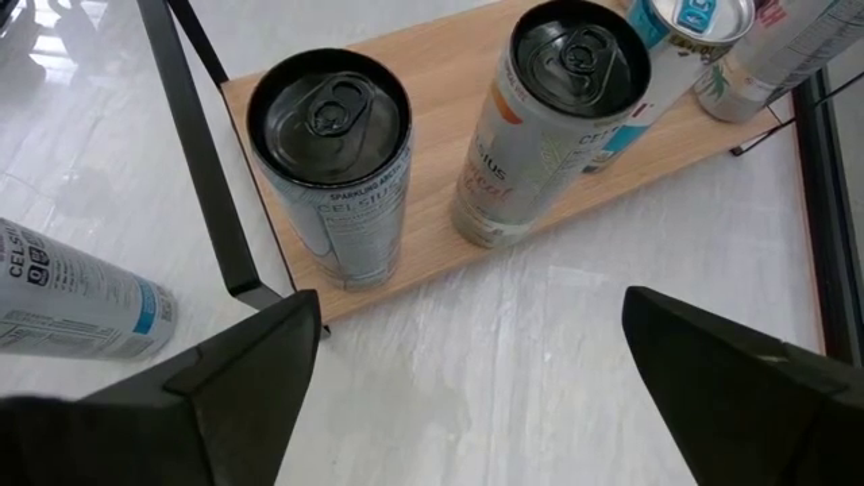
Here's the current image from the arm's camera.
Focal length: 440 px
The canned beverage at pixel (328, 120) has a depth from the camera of 5.8 in.
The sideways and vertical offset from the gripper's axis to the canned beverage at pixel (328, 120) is 1.8 in to the left and 1.7 in up.
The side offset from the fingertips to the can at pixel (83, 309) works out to 7.2 in to the left.
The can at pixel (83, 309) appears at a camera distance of 8.4 in.
